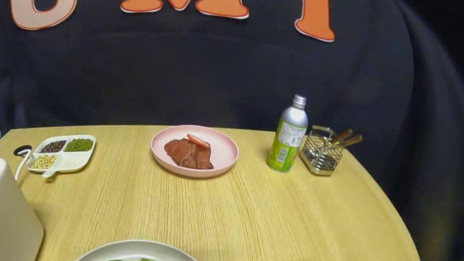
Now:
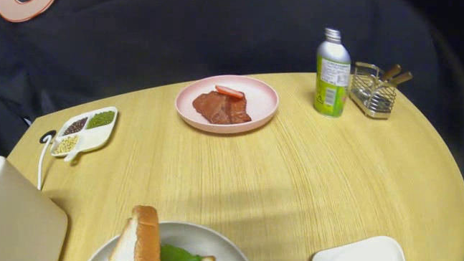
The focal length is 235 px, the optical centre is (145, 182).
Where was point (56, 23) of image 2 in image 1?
[59, 40]
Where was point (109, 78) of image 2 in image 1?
[89, 106]
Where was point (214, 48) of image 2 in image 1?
[192, 98]
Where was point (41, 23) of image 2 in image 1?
[45, 36]
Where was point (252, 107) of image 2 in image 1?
[215, 157]
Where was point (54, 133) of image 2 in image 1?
[30, 148]
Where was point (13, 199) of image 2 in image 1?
[7, 203]
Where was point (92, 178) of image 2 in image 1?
[68, 197]
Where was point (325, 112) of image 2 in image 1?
[276, 168]
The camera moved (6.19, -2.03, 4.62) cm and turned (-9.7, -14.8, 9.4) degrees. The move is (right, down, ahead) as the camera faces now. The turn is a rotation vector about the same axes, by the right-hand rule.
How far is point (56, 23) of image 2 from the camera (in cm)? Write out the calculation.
Same point in image 1: (59, 40)
Lens distortion: too large to triangulate
Depth ≈ 55.1 cm
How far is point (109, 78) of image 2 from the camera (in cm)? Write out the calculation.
Same point in image 1: (89, 106)
Lens distortion: too large to triangulate
Depth ≈ 72.3 cm
